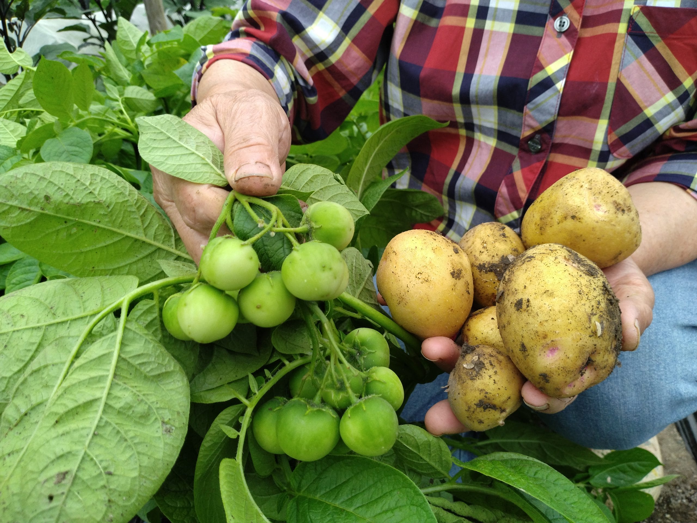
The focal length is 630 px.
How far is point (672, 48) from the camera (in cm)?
52.8
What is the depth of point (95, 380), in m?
0.340
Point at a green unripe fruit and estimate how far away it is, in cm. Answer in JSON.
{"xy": [315, 272], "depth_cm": 31.4}
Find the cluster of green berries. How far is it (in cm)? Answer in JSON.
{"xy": [332, 397], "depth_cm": 35.1}
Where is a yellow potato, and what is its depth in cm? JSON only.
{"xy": [559, 320], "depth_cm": 38.7}
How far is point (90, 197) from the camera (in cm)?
39.8
